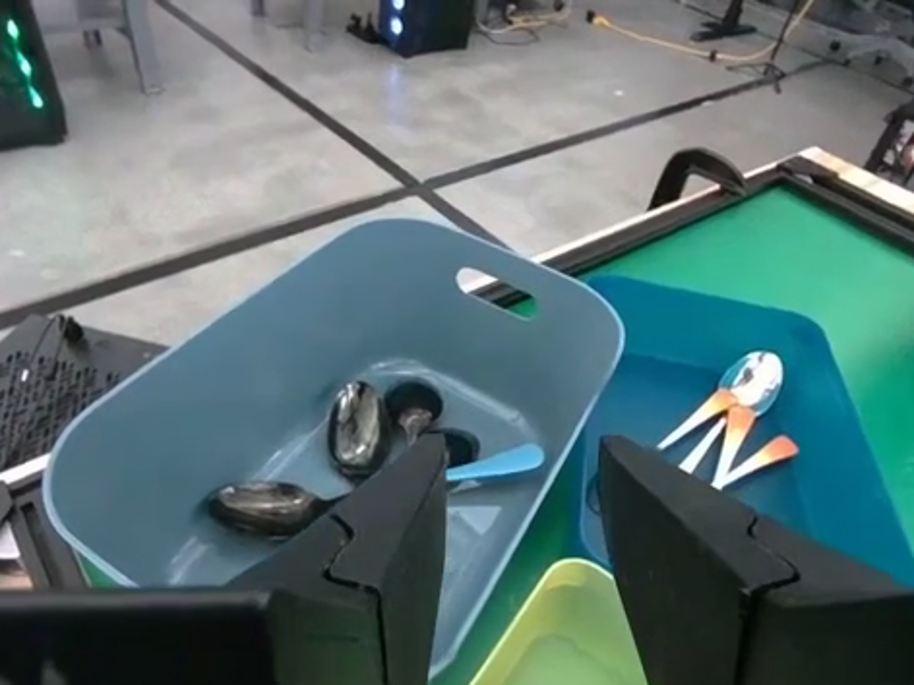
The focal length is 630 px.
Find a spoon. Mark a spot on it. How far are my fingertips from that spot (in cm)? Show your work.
Where the fingertips would meet: pixel (523, 463), depth: about 11.0 cm
Spoon: pixel (357, 424), depth: about 39.9 cm
Ahead = object depth - fingertip depth = 39.9 - 11.0 = 28.9 cm
Right of the fingertips: about -7.9 cm
Down from the fingertips: about 2.6 cm
Total distance = sqrt(ahead^2 + right^2 + down^2) = sqrt(28.9^2 + (-7.9)^2 + 2.6^2) = 30.1 cm
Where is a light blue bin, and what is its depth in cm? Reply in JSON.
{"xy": [366, 316], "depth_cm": 41.9}
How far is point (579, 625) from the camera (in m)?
0.326
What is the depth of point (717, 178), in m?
0.745
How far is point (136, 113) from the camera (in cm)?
231.3
